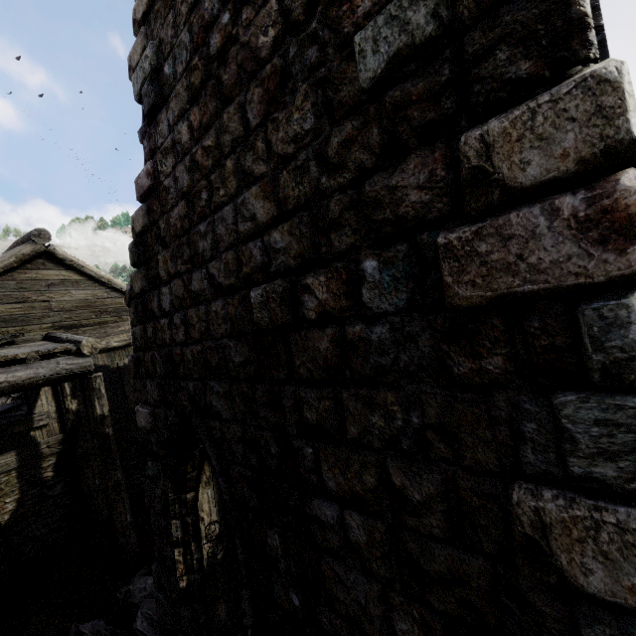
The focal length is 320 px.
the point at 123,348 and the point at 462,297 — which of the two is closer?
the point at 462,297

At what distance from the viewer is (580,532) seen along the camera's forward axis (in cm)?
123

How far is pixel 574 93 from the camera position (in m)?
1.17

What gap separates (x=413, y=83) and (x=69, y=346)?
29.6 ft

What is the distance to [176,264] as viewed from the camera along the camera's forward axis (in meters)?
3.86

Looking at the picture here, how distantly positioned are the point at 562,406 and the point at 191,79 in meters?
4.20

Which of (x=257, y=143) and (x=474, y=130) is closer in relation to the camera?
(x=474, y=130)

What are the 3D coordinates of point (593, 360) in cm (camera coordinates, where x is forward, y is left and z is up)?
(119, -104, -16)

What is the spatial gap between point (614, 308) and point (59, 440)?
457 inches

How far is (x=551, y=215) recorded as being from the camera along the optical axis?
124 cm

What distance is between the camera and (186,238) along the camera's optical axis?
11.9 ft

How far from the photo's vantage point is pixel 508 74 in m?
1.36

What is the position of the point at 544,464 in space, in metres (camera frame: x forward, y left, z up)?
(1.36, -0.96, -0.62)

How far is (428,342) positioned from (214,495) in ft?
14.4

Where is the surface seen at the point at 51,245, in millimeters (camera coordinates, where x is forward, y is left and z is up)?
(8953, 7512, 2028)

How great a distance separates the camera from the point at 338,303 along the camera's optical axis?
2.10 m

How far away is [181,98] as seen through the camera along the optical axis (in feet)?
11.5

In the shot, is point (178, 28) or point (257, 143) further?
point (178, 28)

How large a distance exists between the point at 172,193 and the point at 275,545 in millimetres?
3881

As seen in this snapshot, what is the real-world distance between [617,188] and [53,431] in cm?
1177

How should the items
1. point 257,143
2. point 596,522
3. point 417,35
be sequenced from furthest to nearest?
point 257,143 > point 417,35 > point 596,522

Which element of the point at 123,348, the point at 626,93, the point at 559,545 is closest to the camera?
the point at 626,93

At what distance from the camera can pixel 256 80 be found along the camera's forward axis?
256cm
